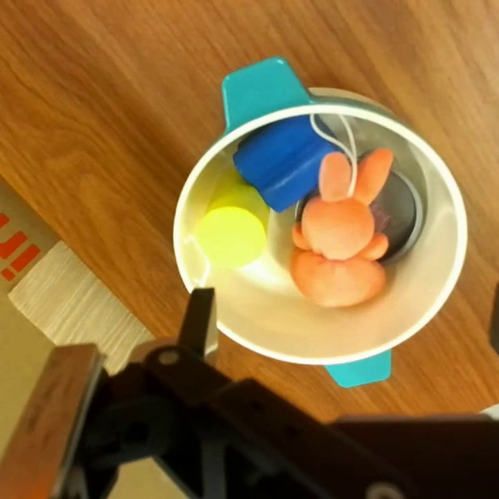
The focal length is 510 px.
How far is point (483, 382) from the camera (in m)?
0.325
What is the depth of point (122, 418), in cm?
11.1
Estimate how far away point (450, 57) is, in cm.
24.0
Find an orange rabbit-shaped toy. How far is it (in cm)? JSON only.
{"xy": [337, 274], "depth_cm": 24.8}
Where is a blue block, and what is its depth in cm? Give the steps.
Location: (282, 151)
Opposite edges: (254, 186), (314, 132)
Apparent size = sqrt((314 - 254)**2 + (186 - 132)**2) = 81 px
Actual size ~ 3.6 cm
Distance = focal length * actual size / apparent size = 510 * 3.6 / 81 = 22.7 cm
